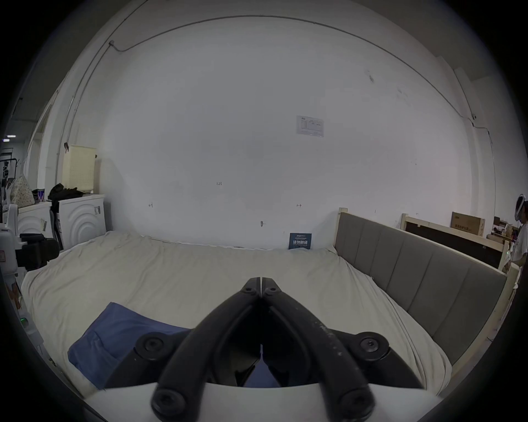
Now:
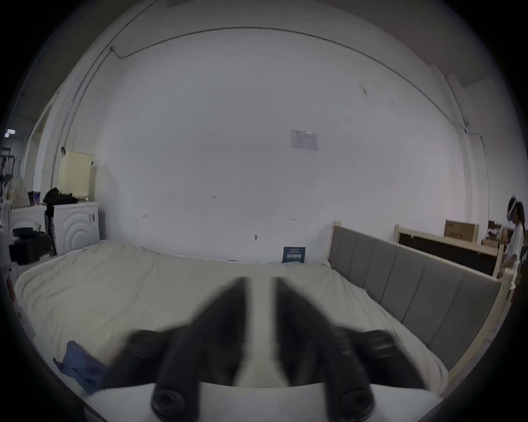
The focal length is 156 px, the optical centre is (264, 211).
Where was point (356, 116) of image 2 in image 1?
[362, 102]
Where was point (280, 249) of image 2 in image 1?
[286, 235]
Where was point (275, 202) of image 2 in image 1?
[281, 188]
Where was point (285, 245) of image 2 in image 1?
[291, 231]
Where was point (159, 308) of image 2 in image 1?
[165, 295]
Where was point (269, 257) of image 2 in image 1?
[275, 243]
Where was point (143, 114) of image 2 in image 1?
[146, 105]
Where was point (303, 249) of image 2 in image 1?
[309, 235]
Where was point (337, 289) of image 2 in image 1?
[342, 275]
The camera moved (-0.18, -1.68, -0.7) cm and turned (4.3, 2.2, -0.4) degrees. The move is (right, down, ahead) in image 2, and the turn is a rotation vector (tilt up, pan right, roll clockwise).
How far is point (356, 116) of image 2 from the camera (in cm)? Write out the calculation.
Same point in image 1: (362, 102)
Lens distortion: too large to triangulate
Depth ≈ 115.9 cm
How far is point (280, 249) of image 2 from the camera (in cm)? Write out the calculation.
Same point in image 1: (286, 235)
Lens distortion: small
With the camera's turn undone = (286, 235) rotated by (-4.3, -2.2, 0.4) degrees = (280, 247)
Disparity in y = 247 - 249 = -2 px, too small to triangulate
Depth ≈ 119.0 cm
